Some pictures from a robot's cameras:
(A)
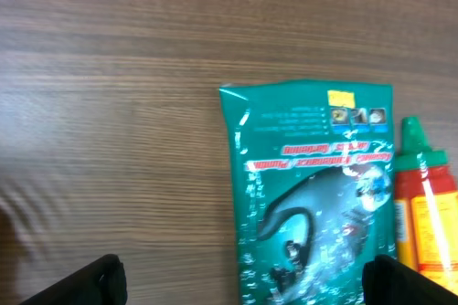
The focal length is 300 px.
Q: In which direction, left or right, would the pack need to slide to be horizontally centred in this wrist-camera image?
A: left
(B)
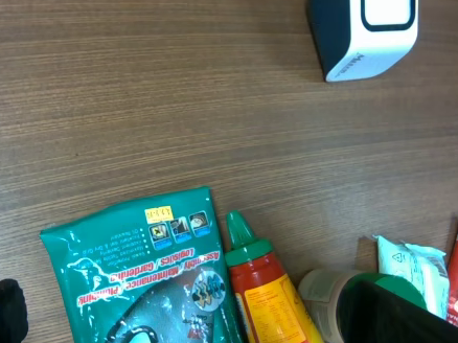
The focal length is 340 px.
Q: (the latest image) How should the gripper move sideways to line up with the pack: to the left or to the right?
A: left
